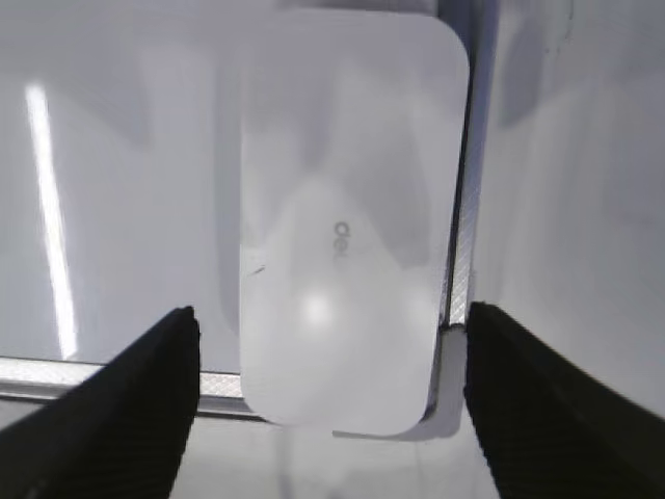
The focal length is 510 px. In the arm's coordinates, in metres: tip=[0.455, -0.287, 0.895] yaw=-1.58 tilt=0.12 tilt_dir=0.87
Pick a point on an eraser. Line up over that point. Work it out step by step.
Eraser: at (347, 218)
Going straight down, the gripper lands at: (339, 264)
Gap right in the picture: about 0.002 m
Gap up in the picture: about 0.015 m
Picture right, in the arm's axes = (cos(yaw), sin(yaw)) = (cos(-1.58), sin(-1.58)) = (-0.009, -1.000)
Picture up, in the arm's axes = (-sin(yaw), cos(yaw)) = (1.000, -0.009)
Move = gap right * picture right + gap up * picture up = 0.002 * (-0.009, -1.000) + 0.015 * (1.000, -0.009) = (0.015, -0.002) m
Target = tip + move = (0.455, -0.287) + (0.015, -0.002) = (0.470, -0.289) m
Length of the move = sqrt(0.015^2 + (-0.002)^2) = 0.015 m
Lined up before moving (within 0.02 m)? 0.015 < 0.02, so yes
